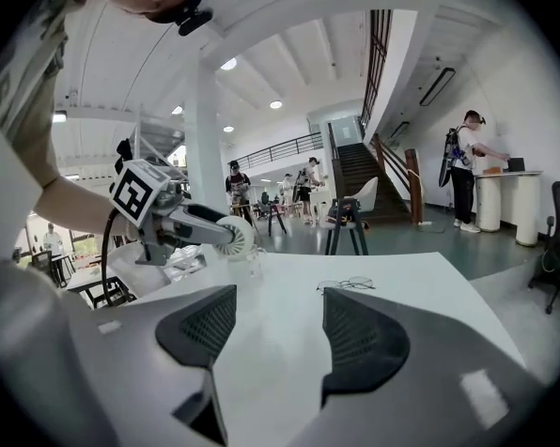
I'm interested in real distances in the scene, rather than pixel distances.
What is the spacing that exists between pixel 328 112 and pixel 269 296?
786.7 cm

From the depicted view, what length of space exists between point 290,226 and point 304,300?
3.18 meters

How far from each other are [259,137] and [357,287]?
26.327 ft

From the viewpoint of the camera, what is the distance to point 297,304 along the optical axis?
26.5cm

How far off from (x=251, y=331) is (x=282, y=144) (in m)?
7.29

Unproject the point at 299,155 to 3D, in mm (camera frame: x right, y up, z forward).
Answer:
(890, 3123, 6050)

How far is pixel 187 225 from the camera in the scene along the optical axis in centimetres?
17.4

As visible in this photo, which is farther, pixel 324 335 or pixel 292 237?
pixel 292 237

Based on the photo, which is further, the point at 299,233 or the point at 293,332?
the point at 299,233

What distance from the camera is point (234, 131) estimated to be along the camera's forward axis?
22.846 feet

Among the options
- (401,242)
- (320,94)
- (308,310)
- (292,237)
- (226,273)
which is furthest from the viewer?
(320,94)

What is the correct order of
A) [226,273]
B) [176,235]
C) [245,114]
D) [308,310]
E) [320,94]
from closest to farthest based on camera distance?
1. [176,235]
2. [308,310]
3. [226,273]
4. [320,94]
5. [245,114]

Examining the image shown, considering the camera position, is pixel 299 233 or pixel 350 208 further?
pixel 299 233

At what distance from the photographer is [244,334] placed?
203 mm

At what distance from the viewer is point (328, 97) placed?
488.4cm

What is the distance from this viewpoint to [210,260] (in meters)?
1.18

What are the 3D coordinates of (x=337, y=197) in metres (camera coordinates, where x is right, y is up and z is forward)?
(1.029, 0.455, 2.388)

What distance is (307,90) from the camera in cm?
503.3

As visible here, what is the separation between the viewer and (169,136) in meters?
1.10

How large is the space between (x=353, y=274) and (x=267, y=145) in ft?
24.94

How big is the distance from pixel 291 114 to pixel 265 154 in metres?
2.40

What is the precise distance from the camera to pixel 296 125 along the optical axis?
19.250ft

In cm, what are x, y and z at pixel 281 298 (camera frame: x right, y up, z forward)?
(0.3, -16.6, 29.4)
